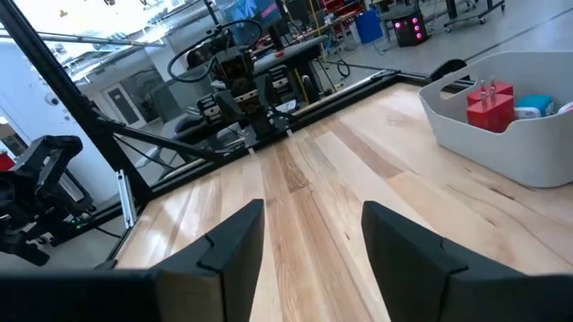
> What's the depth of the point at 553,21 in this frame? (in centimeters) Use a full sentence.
The point at 553,21 appears at a camera distance of 319 cm.
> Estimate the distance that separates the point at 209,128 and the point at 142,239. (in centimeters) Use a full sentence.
In the real scene, the point at 209,128 and the point at 142,239 are separated by 59 cm, point to point.
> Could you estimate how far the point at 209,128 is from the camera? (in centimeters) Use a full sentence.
Measured from the camera, the point at 209,128 is 110 cm away.
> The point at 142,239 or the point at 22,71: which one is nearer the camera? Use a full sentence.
Of the two, the point at 142,239 and the point at 22,71, the one nearest the camera is the point at 142,239.
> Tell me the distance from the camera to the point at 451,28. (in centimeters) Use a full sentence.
Along the camera's viewing axis, the point at 451,28 is 472 cm out.
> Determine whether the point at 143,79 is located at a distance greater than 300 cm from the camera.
Yes
